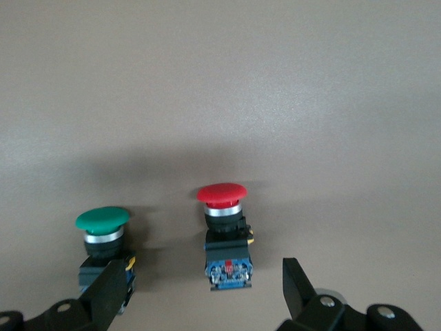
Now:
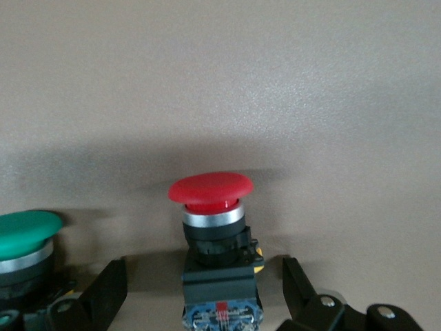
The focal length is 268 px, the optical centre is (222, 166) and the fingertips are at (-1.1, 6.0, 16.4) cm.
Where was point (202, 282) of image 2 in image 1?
[216, 248]
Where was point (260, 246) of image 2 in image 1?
[252, 229]
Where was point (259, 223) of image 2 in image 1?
[251, 215]
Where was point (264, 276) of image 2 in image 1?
[255, 249]
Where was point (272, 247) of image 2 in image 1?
[260, 231]
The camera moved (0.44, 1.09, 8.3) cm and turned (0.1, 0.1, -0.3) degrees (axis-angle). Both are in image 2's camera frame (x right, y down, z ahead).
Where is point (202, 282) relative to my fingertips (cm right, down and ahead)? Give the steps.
In image 1: (216, 248)
Lens distortion: small
Without the rotation = (216, 248) rotated by (-0.1, -0.1, 0.3) degrees = (215, 248)
Shift in y = 248 - 282 = -34 px
Pixels from centre = 248 - 166 = 82 px
Depth = (focal length * move down - pixels from centre * move ahead) / shift = (268 * 1.09 - 82 * 8.3) / (-34) = (292.12 - 680.6) / (-34) = -388.48 / (-34) = 11.4 cm
Right of the camera = (x - centre x) * depth / focal length = (202 - 222) * 11.4 / 268 = -0.9 cm
Down from the camera = (y - centre y) * depth / focal length = (282 - 166) * 11.4 / 268 = 4.9 cm
Offset = (right, down, depth) - fingertips = (-0.9, 4.9, 11.4) - (-1.1, 6.0, 16.4) = (0.2, -1.1, -5.0) cm
If I closed now, would that point be between the fingertips? maybe
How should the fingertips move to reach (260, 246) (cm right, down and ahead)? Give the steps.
In image 1: (252, 229)
Lens distortion: small
Without the rotation = (252, 229) rotated by (-0.1, -0.1, 0.3) degrees = (251, 230)
Shift in y = 230 - 246 = -16 px
Pixels from centre = 230 - 166 = 64 px
Depth = (focal length * move down - pixels from centre * move ahead) / shift = (268 * 1.09 - 64 * 8.3) / (-16) = (292.12 - 531.2) / (-16) = -239.08 / (-16) = 14.9 cm
Right of the camera = (x - centre x) * depth / focal length = (260 - 222) * 14.9 / 268 = 2.1 cm
Down from the camera = (y - centre y) * depth / focal length = (246 - 166) * 14.9 / 268 = 4.4 cm
Offset = (right, down, depth) - fingertips = (2.1, 4.4, 14.9) - (-1.1, 6.0, 16.4) = (3.2, -1.6, -1.5) cm
If I closed now, would that point be between the fingertips? maybe
